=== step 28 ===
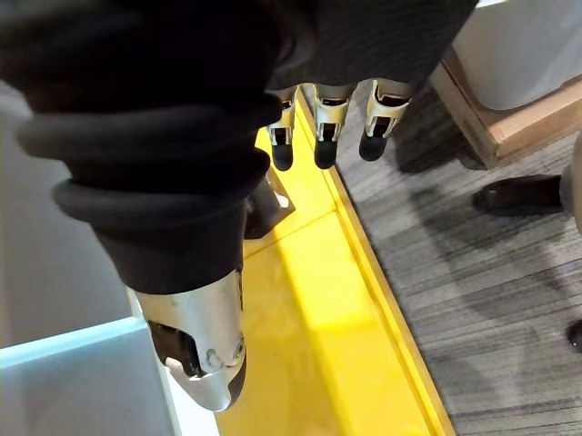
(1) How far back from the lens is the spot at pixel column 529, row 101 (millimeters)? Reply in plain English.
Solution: Estimated at 336 millimeters.
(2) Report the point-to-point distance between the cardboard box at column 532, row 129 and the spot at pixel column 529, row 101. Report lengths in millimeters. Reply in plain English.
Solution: It comes to 48 millimeters.
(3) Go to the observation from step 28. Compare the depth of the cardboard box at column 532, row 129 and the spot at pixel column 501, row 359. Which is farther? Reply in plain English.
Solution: The spot at pixel column 501, row 359 is deeper.
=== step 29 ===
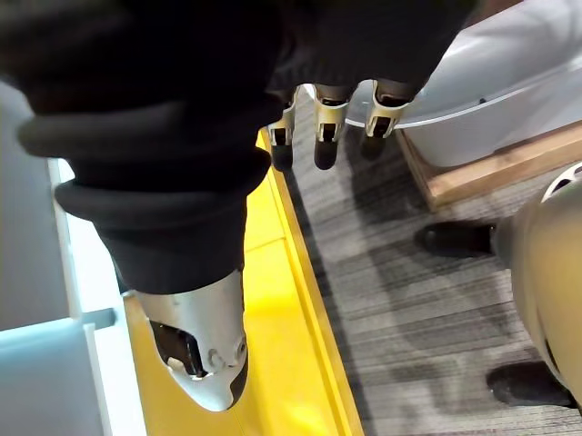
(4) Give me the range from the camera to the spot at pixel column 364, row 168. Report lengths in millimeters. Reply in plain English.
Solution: About 617 millimeters.
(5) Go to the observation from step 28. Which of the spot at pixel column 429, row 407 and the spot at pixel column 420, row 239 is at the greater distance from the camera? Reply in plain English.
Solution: The spot at pixel column 420, row 239, it's more distant.
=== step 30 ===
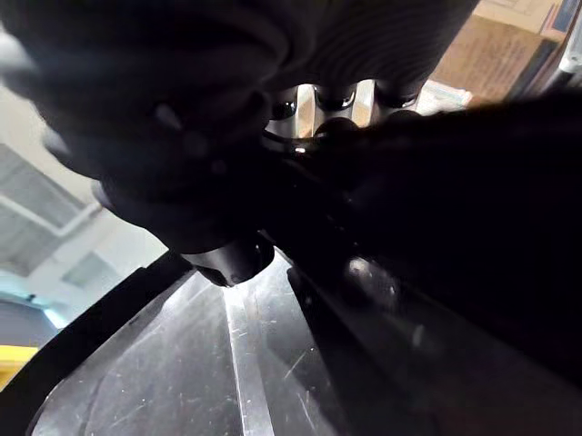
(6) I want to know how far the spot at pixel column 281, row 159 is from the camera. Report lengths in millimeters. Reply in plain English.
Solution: The spot at pixel column 281, row 159 sits about 78 millimeters away.
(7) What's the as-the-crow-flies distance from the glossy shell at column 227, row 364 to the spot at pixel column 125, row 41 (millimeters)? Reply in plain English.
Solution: Close to 137 millimeters.
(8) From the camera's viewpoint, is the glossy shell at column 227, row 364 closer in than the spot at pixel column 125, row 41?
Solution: no
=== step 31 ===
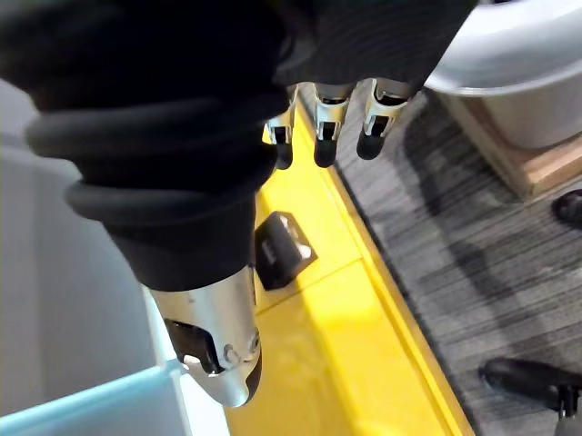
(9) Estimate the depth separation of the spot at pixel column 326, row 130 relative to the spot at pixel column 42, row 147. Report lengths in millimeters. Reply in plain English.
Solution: Around 125 millimeters, I think.
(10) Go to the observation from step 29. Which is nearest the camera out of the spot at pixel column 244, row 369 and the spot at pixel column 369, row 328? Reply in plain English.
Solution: The nearer one is the spot at pixel column 244, row 369.
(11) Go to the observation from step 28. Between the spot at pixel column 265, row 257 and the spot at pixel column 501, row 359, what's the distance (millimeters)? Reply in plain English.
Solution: Just about 468 millimeters.
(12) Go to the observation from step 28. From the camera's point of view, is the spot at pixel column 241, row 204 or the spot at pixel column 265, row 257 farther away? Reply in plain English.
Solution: The more distant is the spot at pixel column 265, row 257.
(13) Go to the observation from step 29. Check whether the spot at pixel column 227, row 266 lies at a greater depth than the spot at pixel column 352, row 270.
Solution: no
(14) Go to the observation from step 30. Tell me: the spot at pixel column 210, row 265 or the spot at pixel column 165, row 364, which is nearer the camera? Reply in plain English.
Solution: The spot at pixel column 210, row 265 is nearer the lens.
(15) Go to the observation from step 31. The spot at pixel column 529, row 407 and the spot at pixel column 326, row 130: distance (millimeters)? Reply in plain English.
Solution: I'd say 599 millimeters.
